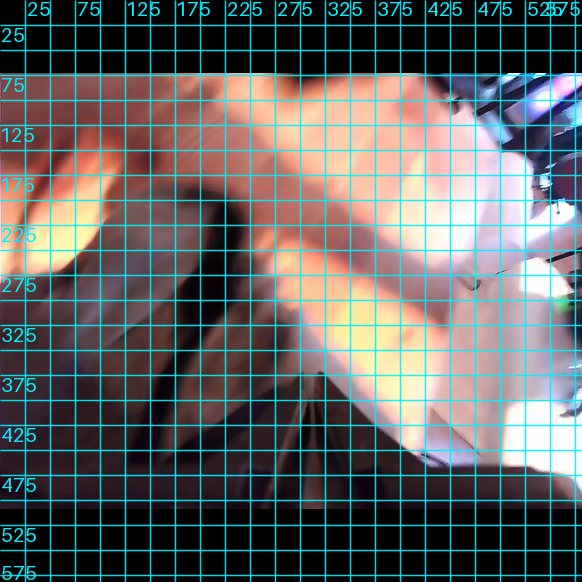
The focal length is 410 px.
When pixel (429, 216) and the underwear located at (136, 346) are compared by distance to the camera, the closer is the underwear located at (136, 346).
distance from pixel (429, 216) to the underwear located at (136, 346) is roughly 280 mm
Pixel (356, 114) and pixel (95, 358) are 292 mm apart.
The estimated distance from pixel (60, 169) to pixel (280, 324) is 126 mm.
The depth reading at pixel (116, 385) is 165 mm.
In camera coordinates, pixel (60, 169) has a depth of 183 mm.
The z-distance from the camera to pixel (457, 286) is 350 mm.
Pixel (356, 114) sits 351 mm from the camera.
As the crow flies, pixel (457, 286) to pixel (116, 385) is 280 mm.
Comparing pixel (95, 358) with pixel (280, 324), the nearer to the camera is pixel (95, 358).
